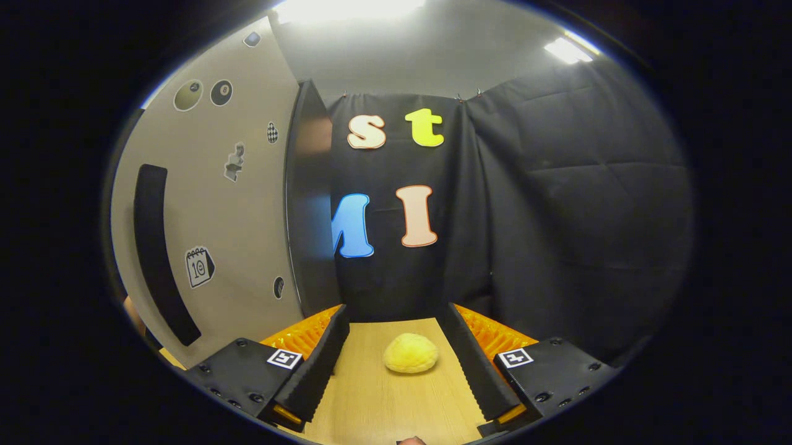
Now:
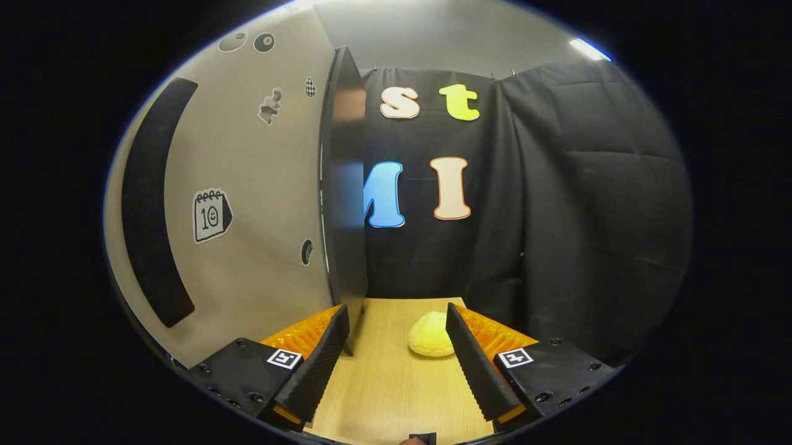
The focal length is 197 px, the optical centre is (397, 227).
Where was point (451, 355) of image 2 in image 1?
[428, 370]
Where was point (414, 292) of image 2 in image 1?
[388, 315]
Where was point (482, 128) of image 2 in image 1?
[447, 153]
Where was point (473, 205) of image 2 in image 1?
[440, 231]
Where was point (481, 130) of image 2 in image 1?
[445, 156]
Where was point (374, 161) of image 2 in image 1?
[341, 194]
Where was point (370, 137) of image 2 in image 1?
[337, 169]
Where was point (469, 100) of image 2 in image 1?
[434, 125]
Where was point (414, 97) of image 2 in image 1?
[381, 126]
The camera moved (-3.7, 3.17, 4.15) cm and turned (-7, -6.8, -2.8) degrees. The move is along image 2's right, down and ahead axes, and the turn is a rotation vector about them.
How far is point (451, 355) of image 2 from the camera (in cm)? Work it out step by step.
Match in image 1: (428, 370)
Lens distortion: too large to triangulate
Depth by eye ~ 42.8 cm
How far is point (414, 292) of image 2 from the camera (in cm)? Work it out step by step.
Match in image 1: (388, 315)
Lens distortion: too large to triangulate
Depth by eye ~ 89.3 cm
